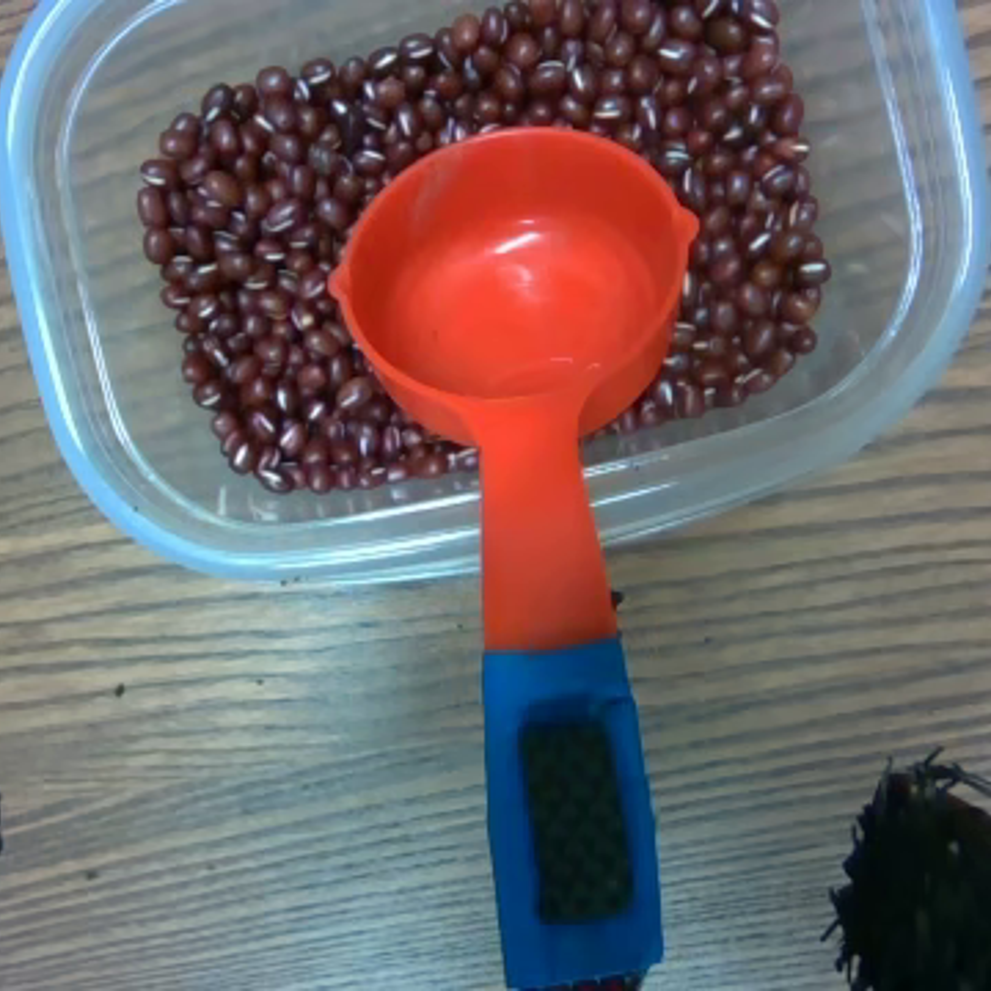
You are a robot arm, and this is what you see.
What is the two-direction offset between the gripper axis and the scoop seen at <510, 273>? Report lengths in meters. You'd move 0.015 m right and 0.035 m up.
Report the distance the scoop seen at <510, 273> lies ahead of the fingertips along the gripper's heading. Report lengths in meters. Approximately 0.115 m.
